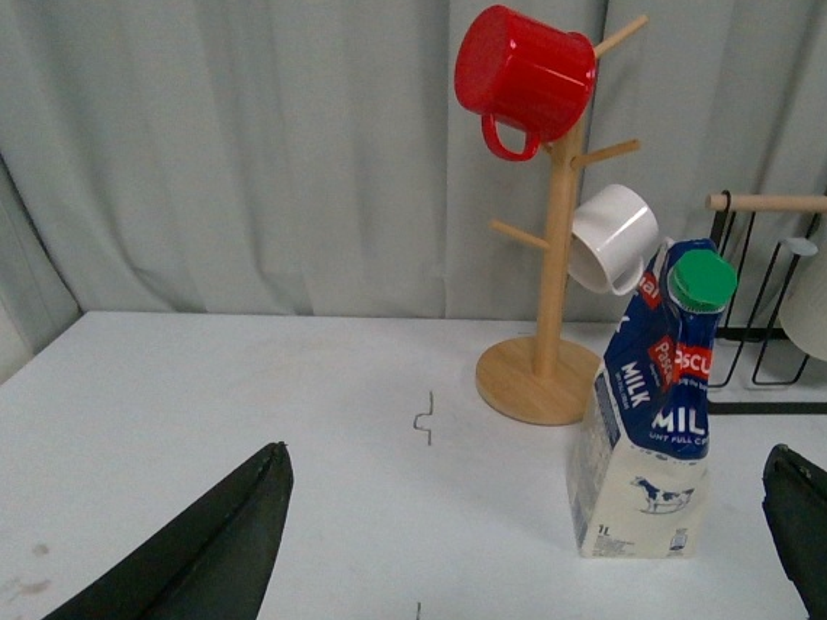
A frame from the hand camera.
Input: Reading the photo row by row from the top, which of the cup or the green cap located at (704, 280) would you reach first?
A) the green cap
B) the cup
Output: B) the cup
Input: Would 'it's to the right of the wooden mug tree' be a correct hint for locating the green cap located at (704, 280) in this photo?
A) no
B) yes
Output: B) yes
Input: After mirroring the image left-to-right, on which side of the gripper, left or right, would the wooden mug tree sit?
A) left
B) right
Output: A) left
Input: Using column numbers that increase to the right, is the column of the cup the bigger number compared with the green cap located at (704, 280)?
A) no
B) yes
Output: A) no
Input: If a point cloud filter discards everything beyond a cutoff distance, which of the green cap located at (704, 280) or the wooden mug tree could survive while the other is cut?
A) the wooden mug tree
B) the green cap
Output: B) the green cap
